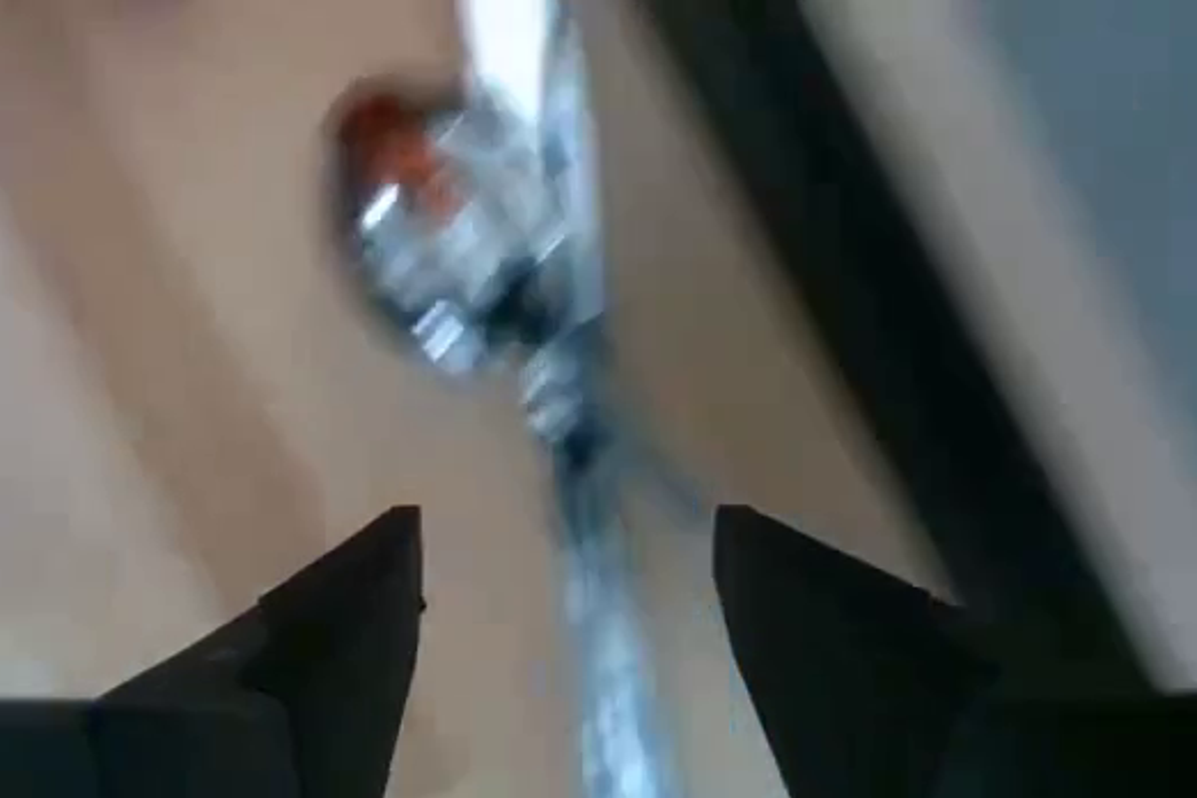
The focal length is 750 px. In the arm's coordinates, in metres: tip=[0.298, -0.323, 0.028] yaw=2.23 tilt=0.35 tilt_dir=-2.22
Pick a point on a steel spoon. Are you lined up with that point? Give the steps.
Steel spoon: pixel (510, 253)
Where the gripper would land: (575, 510)
Error right in the image ≈ -0.012 m
Error up in the image ≈ 0.047 m
Image right, in the arm's axes = (cos(yaw), sin(yaw)) = (cos(2.23), sin(2.23)) = (-0.612, 0.790)
Image up, in the arm's axes = (-sin(yaw), cos(yaw)) = (-0.790, -0.612)
Move = error right × image right + error up × image up = -0.012 × (-0.612, 0.790) + 0.047 × (-0.790, -0.612) = (-0.030, -0.038) m
New position = tip + move = (0.298, -0.323) + (-0.030, -0.038) = (0.268, -0.361) m
Distance to move = √((-0.030)² + (-0.038)²) = 0.048 m
Lined up (within 0.02 m)? 0.048 ≥ 0.02, so no
